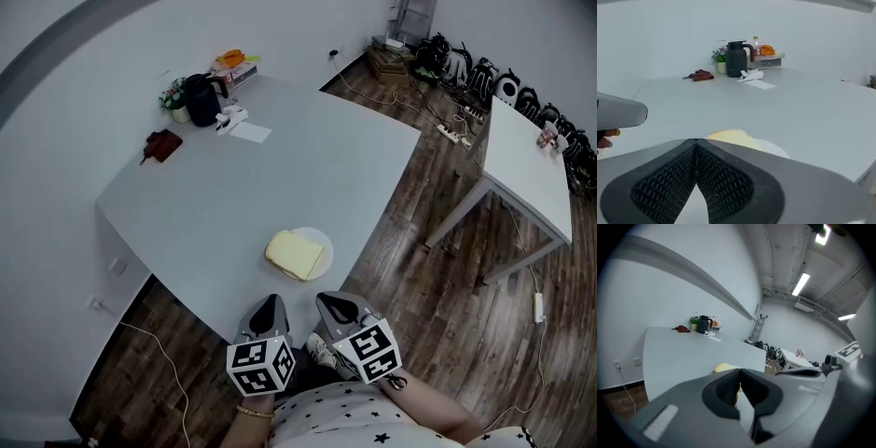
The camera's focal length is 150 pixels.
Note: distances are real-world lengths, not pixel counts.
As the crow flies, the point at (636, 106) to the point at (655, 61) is ninety-two centimetres.
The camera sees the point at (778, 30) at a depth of one hundred seventeen centimetres.
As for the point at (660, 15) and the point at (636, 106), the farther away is the point at (660, 15).
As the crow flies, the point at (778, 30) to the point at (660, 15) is ninety-six centimetres.
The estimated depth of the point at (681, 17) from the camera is eighty-two centimetres.
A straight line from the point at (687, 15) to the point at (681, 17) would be five centimetres long.
